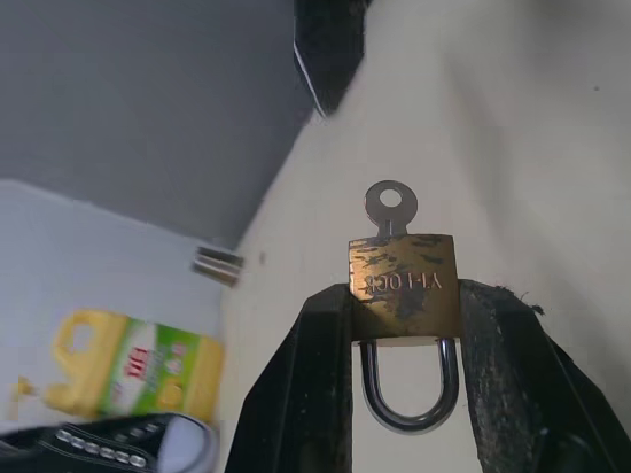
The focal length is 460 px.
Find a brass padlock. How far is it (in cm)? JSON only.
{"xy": [404, 282], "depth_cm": 9.6}
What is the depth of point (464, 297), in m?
0.09
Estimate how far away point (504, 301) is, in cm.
8.0
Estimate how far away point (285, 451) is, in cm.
5.9
